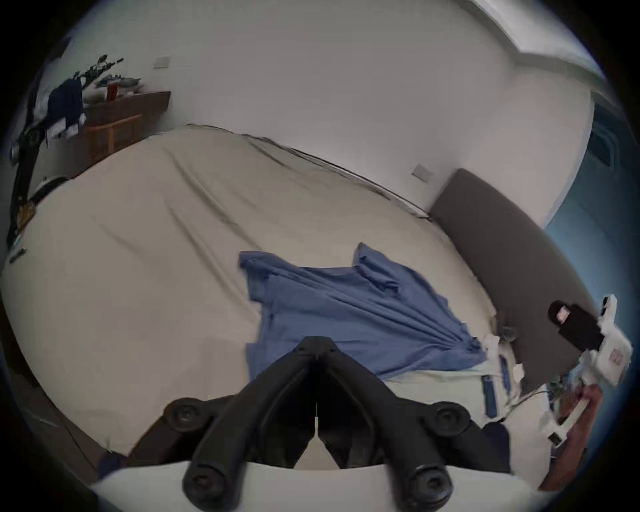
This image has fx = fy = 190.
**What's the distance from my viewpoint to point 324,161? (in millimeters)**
Somewhere near 1219 mm.

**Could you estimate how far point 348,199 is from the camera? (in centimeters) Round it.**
83 cm, roughly.

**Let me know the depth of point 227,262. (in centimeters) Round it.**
Depth: 34 cm.

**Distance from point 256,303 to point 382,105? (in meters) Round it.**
That's roughly 1.33 m.

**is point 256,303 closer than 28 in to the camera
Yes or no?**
Yes

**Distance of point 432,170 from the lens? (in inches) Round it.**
I'd estimate 48 in.

